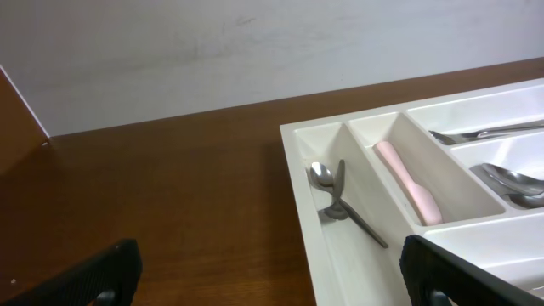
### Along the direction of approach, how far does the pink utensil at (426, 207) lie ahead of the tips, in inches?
6.6 inches or so.

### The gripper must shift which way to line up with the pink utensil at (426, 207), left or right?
Right!

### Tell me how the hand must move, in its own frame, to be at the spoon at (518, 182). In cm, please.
You'd move 25.7 centimetres right, 8.0 centimetres down and 17.2 centimetres forward.

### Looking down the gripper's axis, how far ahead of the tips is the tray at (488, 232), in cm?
10.0 centimetres.

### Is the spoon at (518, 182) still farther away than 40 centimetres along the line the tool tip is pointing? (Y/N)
N.

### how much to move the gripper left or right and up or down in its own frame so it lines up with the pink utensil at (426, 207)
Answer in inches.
It's 6.5 inches right and 4.3 inches down.

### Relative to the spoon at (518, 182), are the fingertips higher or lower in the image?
The fingertips are lower in the image.

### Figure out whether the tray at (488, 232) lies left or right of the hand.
The tray at (488, 232)? right.

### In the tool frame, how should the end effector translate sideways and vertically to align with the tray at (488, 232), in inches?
In the tool frame, pointing the fingers straight at the tray at (488, 232) calls for a shift of 6.9 inches right and 3.2 inches down.

